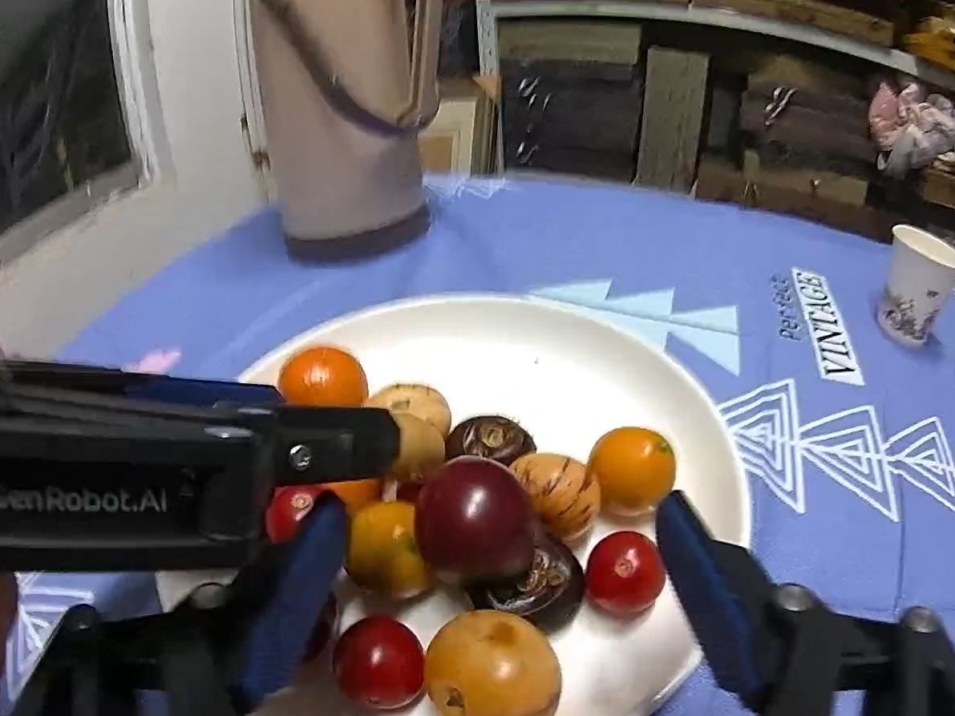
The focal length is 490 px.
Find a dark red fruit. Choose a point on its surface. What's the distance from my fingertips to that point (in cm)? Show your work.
Where the fingertips would meet: pixel (503, 508), depth: about 12.9 cm
Dark red fruit: pixel (478, 526), depth: about 14.2 cm
Ahead = object depth - fingertip depth = 14.2 - 12.9 = 1.3 cm
Right of the fingertips: about -0.7 cm
Down from the fingertips: about 0.9 cm
Distance = sqrt(ahead^2 + right^2 + down^2) = sqrt(1.3^2 + (-0.7)^2 + 0.9^2) = 1.7 cm
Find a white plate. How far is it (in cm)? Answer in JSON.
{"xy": [568, 374], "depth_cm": 27.6}
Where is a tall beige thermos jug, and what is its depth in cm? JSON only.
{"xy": [345, 9], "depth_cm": 31.8}
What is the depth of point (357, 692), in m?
0.129
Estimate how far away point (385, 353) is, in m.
0.292
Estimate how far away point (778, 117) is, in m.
0.969
